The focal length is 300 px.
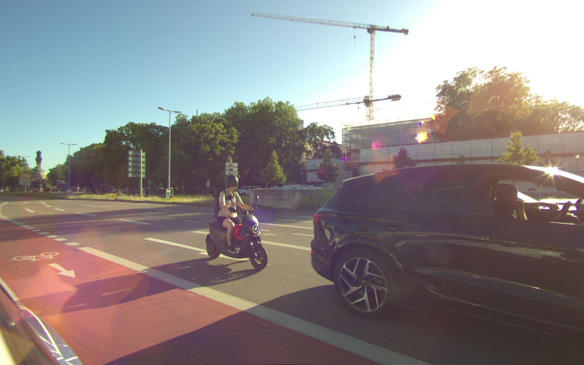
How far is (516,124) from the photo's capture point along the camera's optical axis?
51261 mm

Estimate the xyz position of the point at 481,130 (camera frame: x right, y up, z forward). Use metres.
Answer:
(30.93, 7.79, 48.23)

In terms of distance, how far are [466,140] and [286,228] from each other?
1697 inches

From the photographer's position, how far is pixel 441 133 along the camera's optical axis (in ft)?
194

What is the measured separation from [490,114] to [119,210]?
173 ft

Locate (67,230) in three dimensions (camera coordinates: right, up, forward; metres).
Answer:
(-7.82, -1.70, 10.78)

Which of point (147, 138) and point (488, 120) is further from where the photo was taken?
point (147, 138)

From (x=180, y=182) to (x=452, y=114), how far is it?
183ft

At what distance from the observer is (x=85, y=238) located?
8940 mm

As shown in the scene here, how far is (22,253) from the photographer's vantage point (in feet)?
22.9

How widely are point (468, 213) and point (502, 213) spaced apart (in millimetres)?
271

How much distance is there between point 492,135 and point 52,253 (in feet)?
182

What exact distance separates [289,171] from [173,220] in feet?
214

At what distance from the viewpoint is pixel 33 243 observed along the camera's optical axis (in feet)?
27.4

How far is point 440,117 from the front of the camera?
59469 millimetres

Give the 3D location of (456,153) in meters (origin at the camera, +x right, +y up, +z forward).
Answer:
(24.92, 3.99, 44.68)

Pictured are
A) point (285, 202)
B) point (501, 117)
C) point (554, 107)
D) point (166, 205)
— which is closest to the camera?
point (285, 202)

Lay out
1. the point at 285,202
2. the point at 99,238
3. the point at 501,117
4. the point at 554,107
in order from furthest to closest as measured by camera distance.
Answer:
the point at 554,107
the point at 501,117
the point at 285,202
the point at 99,238

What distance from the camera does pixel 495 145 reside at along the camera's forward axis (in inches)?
1643

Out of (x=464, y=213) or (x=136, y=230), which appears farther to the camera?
(x=136, y=230)

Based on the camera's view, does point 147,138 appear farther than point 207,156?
Yes

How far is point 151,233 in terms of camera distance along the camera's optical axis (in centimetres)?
973

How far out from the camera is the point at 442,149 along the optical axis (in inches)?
1806
